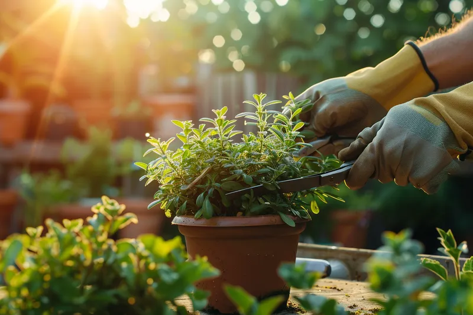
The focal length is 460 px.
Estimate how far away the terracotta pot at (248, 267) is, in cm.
86.3
